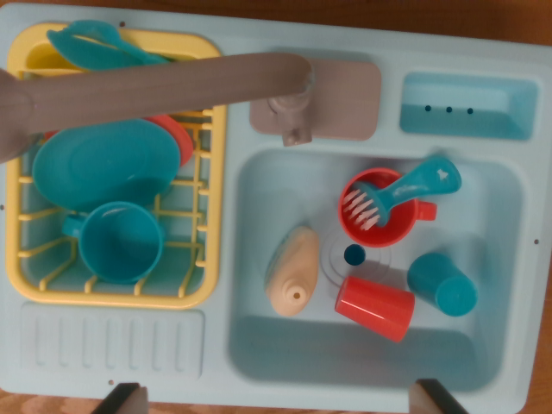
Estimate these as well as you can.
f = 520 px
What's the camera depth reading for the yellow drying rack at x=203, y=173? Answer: 41.3 cm
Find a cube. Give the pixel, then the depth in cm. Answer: cube not found
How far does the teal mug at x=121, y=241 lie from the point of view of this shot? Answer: 41.4 cm
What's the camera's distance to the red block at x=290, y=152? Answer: no red block in this image
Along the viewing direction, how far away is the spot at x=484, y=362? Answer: 40.9 cm
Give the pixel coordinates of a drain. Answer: x=354, y=254
